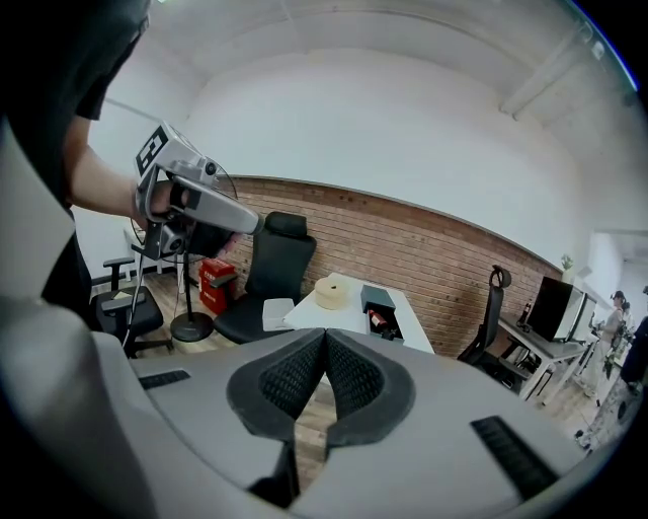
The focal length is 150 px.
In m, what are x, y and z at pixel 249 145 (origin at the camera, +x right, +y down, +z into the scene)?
(-0.741, -1.073, 1.241)

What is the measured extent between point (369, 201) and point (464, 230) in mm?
889

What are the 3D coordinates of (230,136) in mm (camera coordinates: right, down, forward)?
(-1032, -1289, 1274)

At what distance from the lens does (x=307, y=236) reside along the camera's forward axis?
49.09 inches

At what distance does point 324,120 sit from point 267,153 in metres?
0.587

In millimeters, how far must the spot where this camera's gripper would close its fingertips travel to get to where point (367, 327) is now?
579

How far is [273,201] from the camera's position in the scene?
1.391m

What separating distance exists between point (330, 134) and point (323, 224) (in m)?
0.774

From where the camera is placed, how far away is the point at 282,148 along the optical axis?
3.868 ft

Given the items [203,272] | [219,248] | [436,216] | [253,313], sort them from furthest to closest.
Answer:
[203,272], [436,216], [253,313], [219,248]

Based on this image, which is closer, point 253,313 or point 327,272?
point 253,313

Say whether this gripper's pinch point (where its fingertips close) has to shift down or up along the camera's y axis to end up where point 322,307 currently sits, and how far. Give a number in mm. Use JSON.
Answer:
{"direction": "down", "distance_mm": 205}

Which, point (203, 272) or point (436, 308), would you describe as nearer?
point (436, 308)

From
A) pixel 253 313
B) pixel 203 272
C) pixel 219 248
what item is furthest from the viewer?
pixel 203 272

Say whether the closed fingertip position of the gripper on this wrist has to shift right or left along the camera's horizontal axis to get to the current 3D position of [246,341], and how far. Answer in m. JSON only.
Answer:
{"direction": "left", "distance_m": 0.450}

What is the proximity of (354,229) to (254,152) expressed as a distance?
3.953ft

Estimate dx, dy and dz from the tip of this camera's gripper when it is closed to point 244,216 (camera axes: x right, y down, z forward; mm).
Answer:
(-68, -88, 26)

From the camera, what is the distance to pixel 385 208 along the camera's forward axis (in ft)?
3.890

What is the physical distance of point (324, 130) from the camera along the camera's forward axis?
108.4 centimetres

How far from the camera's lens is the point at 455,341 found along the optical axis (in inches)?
45.34

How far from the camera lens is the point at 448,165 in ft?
2.995

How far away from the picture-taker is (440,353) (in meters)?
1.197

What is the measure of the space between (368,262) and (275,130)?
1.479 metres

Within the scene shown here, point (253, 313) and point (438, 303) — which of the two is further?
point (438, 303)

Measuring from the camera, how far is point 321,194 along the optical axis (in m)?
1.286

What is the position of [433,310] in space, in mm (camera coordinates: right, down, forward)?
(1003, 522, 1180)

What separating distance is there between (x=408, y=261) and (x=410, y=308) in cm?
46.0
